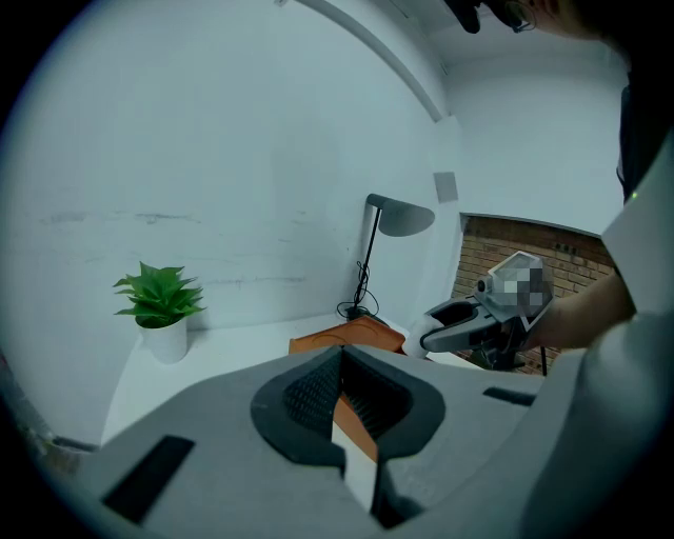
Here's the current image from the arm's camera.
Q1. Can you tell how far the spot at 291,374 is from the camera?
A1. Depth: 6.4 centimeters.

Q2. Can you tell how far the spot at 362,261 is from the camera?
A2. Somewhere near 66.4 centimeters.

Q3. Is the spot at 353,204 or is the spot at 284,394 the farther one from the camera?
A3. That's the spot at 353,204.

